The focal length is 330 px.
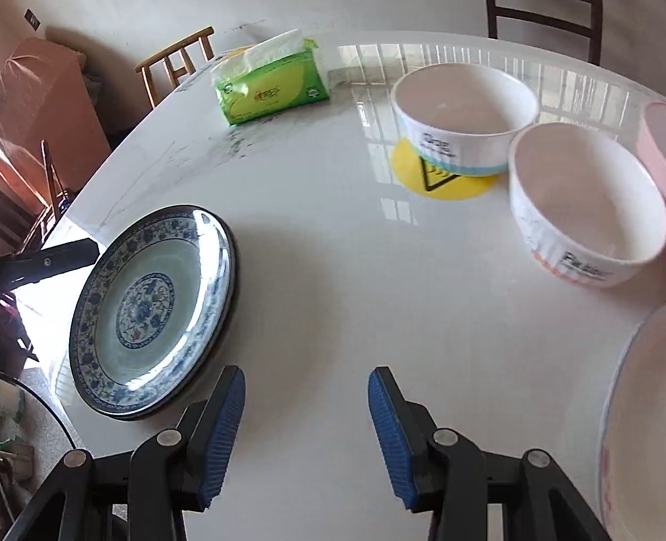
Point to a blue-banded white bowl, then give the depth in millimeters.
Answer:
[466, 114], 261 millimeters

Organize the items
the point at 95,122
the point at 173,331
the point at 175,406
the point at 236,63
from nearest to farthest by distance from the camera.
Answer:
the point at 175,406 → the point at 173,331 → the point at 236,63 → the point at 95,122

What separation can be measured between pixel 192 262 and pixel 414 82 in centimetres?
24.7

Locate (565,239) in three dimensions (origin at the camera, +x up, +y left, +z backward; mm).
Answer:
(18, -118, -137)

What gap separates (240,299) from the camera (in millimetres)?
245

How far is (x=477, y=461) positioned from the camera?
65 mm

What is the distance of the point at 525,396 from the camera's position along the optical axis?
15.8cm

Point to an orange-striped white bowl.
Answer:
(586, 205)

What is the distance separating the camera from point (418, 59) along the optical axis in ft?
1.238

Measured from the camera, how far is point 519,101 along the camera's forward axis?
0.699 ft

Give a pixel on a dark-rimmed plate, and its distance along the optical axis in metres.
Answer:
(164, 315), 0.248 metres

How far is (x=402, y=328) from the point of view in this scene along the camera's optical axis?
0.661 feet

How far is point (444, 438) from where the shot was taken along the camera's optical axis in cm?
7.5

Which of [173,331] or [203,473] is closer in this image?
[203,473]

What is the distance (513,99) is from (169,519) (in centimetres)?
31.8

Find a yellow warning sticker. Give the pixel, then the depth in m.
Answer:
(441, 178), 0.256 m

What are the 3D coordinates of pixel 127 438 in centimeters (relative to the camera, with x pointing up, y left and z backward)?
(-13.6, 16.6, -20.6)

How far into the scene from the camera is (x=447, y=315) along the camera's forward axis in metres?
0.197

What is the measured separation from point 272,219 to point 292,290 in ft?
0.253

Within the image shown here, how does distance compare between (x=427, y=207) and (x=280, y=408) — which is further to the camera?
(x=427, y=207)

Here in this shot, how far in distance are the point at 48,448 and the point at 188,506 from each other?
1820 millimetres
